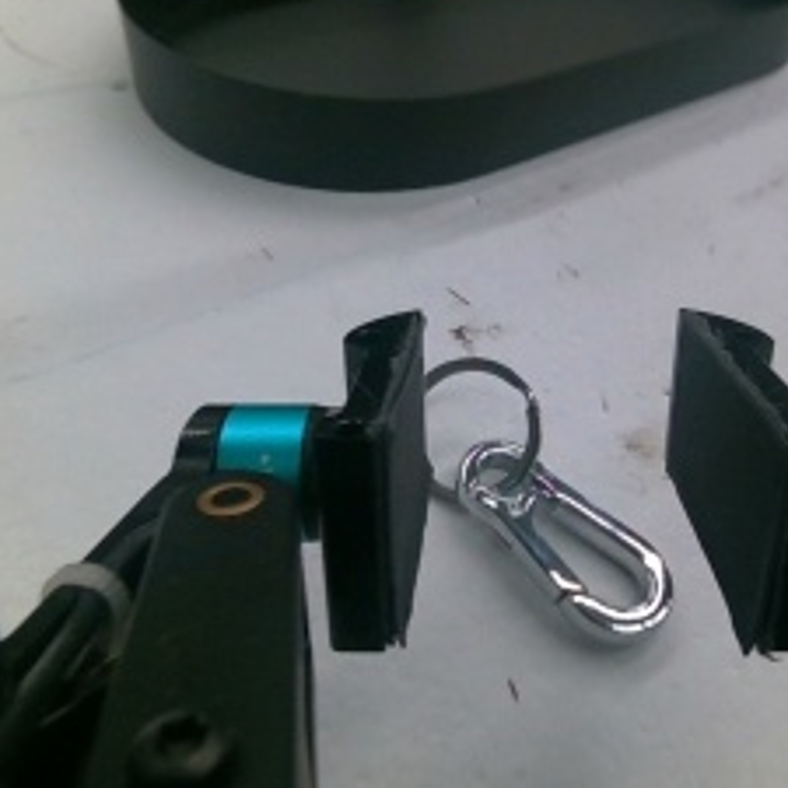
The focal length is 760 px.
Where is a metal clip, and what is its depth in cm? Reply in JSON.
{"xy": [506, 502], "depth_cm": 15.0}
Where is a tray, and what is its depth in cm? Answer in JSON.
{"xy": [344, 68], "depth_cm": 27.4}
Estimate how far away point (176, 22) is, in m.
0.274
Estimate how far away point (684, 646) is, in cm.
14.1
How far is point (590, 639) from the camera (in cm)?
13.9
